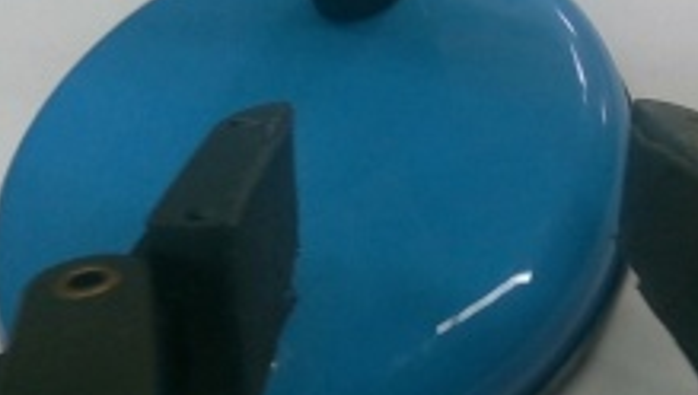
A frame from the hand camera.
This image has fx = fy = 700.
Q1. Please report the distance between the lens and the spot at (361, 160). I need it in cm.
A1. Approximately 13 cm.

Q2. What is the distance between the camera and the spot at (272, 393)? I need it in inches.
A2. Approximately 5 in.

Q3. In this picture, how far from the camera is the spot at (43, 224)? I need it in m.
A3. Approximately 0.15 m.

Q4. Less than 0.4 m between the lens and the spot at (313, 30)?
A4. Yes.

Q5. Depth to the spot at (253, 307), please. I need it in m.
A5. Approximately 0.08 m.

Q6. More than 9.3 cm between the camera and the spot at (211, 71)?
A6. Yes.

